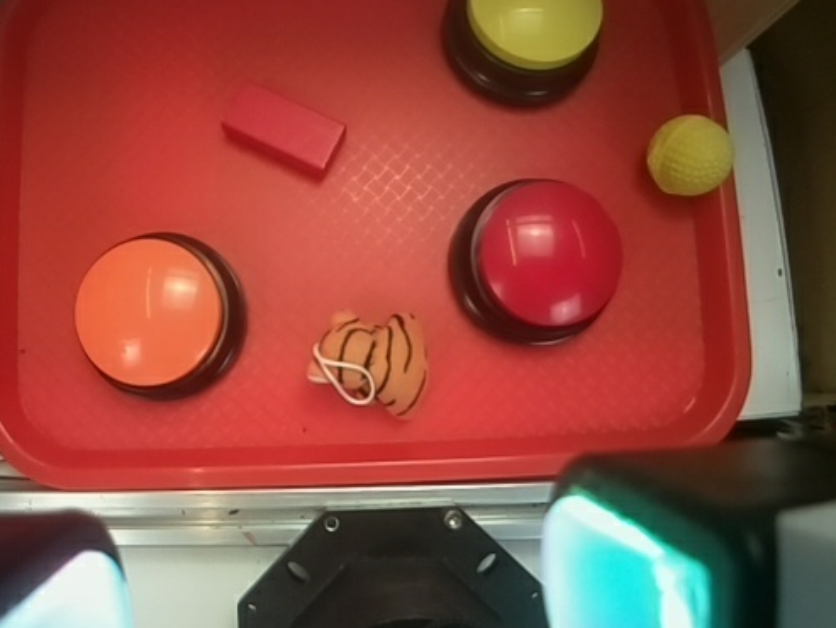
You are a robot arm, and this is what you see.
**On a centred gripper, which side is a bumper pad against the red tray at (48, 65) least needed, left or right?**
right

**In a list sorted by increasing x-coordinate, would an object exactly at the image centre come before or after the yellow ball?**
before

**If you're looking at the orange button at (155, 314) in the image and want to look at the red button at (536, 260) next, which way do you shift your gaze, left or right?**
right

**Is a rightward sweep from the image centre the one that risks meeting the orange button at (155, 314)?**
no

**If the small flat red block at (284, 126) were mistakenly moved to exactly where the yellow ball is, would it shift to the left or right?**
right

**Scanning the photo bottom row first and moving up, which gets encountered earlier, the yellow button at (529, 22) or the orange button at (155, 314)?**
the orange button

